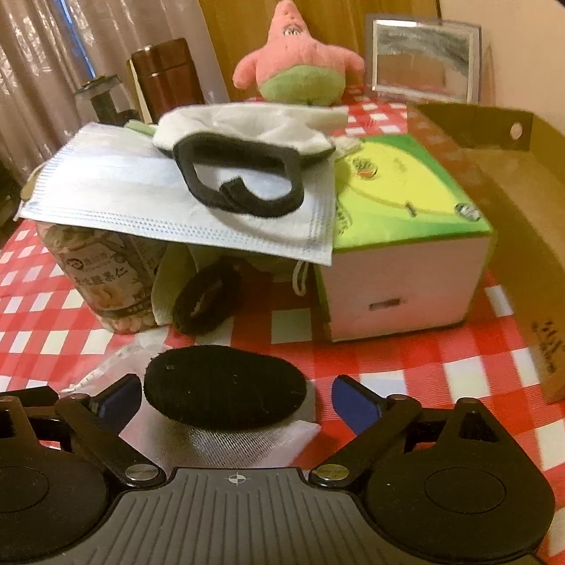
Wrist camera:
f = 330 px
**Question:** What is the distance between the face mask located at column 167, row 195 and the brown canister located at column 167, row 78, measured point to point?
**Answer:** 493 millimetres

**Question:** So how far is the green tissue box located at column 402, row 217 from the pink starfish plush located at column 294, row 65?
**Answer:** 458 millimetres

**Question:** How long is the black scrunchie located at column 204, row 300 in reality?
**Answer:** 60 millimetres

